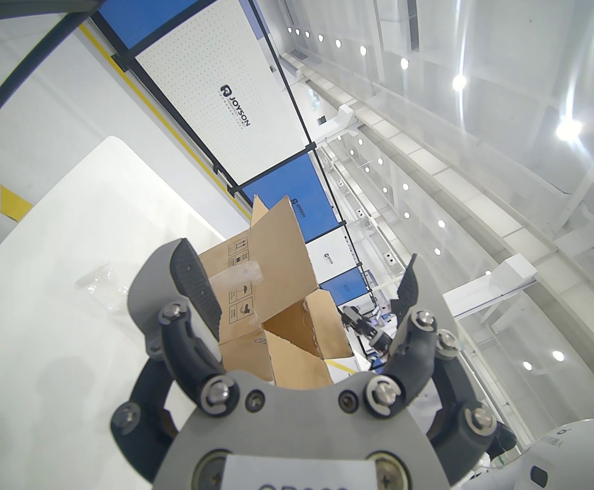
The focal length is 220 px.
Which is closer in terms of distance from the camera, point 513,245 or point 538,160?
point 538,160

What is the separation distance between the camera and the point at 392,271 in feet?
22.284

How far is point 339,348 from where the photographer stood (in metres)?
0.640

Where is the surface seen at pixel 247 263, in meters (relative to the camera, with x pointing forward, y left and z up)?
(0.405, 0.099, -0.033)

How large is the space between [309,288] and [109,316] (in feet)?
0.936

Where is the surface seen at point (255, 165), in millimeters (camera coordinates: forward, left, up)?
(2601, 543, 938)

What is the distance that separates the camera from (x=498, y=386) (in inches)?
206.35

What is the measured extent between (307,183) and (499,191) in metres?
4.712

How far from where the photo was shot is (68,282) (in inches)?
10.42

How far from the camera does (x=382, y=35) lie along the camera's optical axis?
17.183 feet

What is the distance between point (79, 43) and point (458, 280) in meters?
7.741

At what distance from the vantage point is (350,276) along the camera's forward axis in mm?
4703

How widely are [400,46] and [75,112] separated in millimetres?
6585

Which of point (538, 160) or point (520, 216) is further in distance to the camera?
point (520, 216)

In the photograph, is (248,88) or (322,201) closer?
(248,88)

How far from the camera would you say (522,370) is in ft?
16.719

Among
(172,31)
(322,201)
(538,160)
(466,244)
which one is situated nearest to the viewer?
(172,31)

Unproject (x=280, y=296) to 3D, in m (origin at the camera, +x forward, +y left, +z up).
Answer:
(0.356, 0.033, -0.082)

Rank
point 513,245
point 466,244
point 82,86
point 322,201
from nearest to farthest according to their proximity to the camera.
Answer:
point 82,86, point 322,201, point 513,245, point 466,244

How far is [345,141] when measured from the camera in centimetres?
815.9

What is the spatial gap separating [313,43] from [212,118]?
8.722 meters

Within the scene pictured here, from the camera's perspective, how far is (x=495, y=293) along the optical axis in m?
4.547

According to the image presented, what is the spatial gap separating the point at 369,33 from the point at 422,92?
7.358ft
